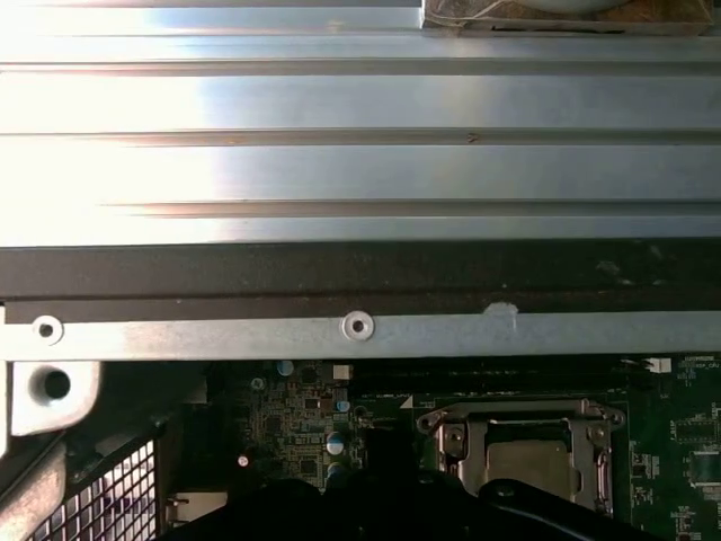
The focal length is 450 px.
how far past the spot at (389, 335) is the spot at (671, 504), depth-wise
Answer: about 14.7 cm
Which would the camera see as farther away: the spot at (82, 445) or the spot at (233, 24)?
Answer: the spot at (233, 24)
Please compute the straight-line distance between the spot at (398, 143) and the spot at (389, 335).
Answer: about 19.9 cm
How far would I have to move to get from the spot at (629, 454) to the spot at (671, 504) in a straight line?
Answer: about 3.2 cm
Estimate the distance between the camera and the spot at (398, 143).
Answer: about 25.1 cm
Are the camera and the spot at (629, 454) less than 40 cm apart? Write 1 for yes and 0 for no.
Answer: 1
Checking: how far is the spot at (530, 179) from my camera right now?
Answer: about 25.0 cm
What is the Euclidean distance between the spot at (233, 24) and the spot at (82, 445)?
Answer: about 23.6 cm
